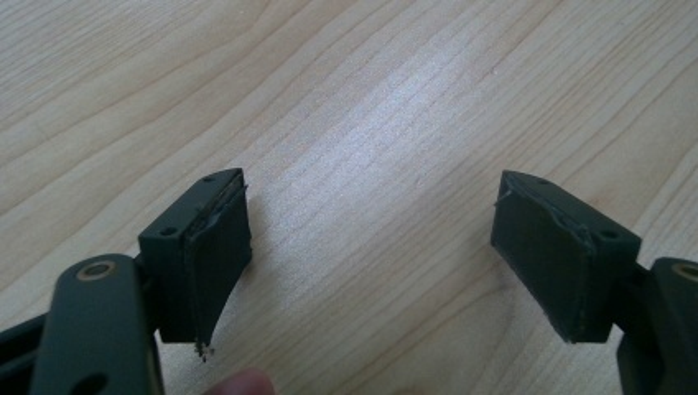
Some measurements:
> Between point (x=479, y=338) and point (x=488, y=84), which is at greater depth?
Point (x=488, y=84)
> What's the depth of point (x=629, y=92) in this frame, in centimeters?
Roughly 12.5 centimeters
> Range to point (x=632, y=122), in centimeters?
Roughly 12.2 centimeters
